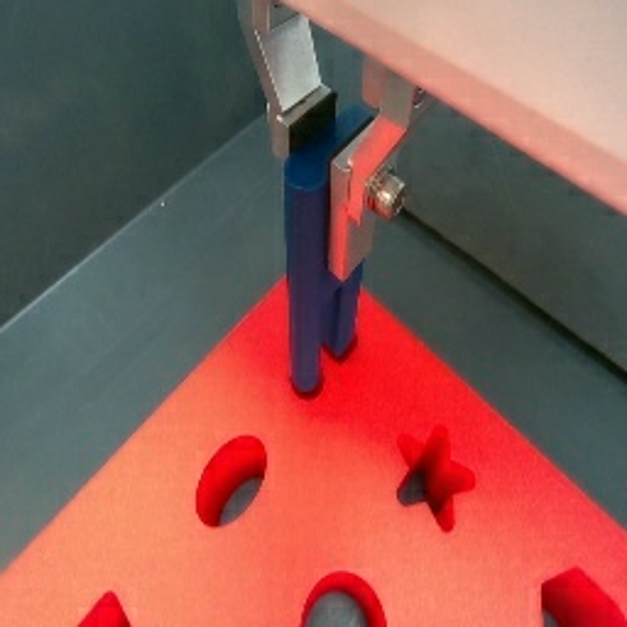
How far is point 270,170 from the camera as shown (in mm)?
355

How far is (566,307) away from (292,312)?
210mm

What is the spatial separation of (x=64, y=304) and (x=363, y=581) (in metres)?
0.260

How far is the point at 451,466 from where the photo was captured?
0.604ft

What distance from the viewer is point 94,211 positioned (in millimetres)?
303

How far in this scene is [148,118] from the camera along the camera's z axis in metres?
0.310

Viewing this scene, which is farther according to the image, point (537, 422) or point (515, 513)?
point (537, 422)

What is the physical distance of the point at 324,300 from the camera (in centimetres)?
16.0

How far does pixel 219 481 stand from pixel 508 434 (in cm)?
14.6

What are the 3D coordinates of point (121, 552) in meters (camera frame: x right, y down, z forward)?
(-0.081, 0.078, 0.165)

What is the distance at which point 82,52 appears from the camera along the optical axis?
0.264m

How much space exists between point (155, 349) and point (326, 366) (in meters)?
0.134

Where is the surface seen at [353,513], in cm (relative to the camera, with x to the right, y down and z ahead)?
(2.1, 6.8, 17.2)

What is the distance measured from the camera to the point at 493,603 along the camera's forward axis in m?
0.155

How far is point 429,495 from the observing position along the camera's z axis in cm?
21.2

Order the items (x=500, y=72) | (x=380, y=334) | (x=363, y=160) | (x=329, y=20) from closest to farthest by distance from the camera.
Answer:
1. (x=500, y=72)
2. (x=329, y=20)
3. (x=363, y=160)
4. (x=380, y=334)

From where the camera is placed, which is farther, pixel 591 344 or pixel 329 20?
pixel 591 344

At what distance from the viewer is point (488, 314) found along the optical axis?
0.279 m

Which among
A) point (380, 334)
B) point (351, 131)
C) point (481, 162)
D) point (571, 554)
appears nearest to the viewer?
point (351, 131)

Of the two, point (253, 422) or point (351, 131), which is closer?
point (351, 131)

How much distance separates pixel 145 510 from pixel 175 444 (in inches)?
1.00

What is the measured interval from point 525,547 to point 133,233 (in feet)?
1.028

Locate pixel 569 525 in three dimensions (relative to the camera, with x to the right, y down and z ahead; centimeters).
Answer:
(11.7, 7.1, 16.8)
